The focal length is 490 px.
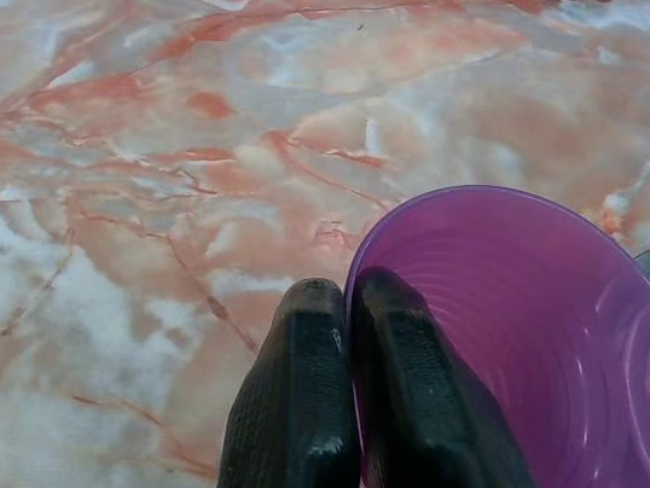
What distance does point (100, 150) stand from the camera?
9.47 inches

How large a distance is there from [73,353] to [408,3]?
318 millimetres

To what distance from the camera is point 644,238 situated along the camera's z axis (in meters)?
0.25

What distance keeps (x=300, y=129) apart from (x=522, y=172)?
0.397 ft

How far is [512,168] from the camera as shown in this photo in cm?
26.7

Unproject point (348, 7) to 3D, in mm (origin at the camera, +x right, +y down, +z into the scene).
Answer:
(16, -164, 344)

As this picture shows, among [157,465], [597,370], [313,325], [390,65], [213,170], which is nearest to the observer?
[313,325]

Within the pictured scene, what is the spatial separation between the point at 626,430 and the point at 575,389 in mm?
14

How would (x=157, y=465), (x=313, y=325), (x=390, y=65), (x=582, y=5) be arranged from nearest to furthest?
(x=313, y=325) < (x=157, y=465) < (x=390, y=65) < (x=582, y=5)

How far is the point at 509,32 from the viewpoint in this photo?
0.35 meters

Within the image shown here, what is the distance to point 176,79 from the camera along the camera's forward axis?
0.914 ft

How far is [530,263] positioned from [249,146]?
0.17m

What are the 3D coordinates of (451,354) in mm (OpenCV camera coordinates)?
(17, 15, 67)

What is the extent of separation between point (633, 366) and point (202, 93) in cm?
24.2

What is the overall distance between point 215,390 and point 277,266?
6.0 cm

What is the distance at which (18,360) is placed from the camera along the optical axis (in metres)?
0.17

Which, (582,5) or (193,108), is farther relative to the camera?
(582,5)

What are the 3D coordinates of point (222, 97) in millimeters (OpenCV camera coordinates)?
(-57, -82, 274)

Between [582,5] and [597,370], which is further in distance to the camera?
[582,5]

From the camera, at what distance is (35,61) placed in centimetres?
27.5

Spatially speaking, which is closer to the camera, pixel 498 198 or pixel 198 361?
pixel 498 198

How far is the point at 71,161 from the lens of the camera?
234mm

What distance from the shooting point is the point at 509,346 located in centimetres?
13.2
